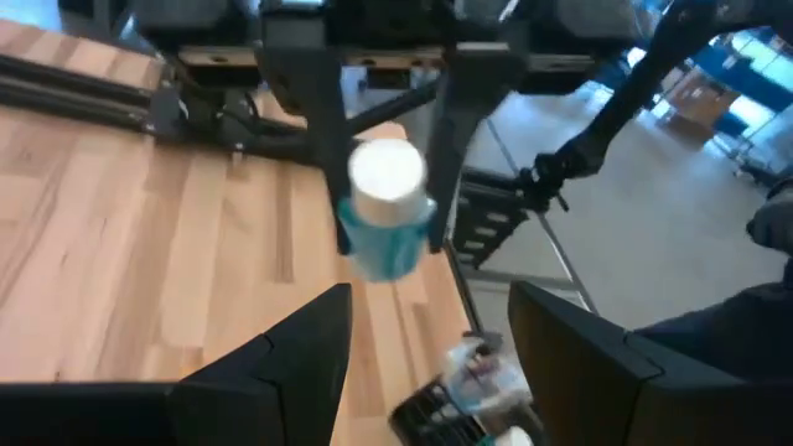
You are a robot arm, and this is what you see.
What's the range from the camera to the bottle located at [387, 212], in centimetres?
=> about 12.1 cm
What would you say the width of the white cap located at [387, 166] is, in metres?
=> about 0.021 m
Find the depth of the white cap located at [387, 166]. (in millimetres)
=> about 118 mm
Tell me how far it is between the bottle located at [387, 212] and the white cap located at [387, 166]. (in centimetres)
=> about 1.4 cm
